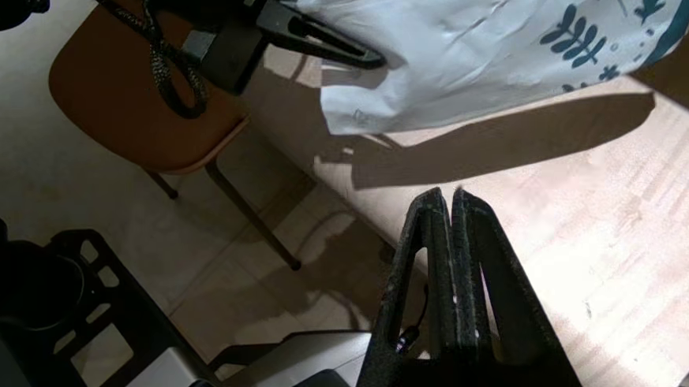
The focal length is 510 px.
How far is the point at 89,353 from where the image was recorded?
0.62 metres

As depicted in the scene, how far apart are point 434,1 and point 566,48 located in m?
0.07

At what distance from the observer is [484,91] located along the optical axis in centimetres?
28.1

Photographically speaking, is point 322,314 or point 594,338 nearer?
point 594,338

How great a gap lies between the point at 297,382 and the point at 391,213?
0.56 m

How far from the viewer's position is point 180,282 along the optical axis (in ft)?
4.25

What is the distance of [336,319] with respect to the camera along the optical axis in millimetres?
1146

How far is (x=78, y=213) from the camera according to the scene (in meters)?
1.48

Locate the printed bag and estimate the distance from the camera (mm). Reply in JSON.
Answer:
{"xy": [496, 39], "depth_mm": 255}

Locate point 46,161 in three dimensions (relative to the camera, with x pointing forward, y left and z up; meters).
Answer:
(1.585, 0.849, 0.090)

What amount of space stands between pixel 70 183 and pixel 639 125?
1.52 metres

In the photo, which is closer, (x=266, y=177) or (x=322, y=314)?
(x=322, y=314)

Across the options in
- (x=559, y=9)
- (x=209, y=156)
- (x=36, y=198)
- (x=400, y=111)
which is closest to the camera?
(x=559, y=9)

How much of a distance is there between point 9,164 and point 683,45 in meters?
1.76

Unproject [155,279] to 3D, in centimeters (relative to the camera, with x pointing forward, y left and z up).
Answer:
(132.1, 46.5, -21.5)

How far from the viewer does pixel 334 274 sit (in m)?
1.19

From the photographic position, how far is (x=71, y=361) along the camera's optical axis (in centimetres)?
61.8

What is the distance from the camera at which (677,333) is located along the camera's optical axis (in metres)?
0.30
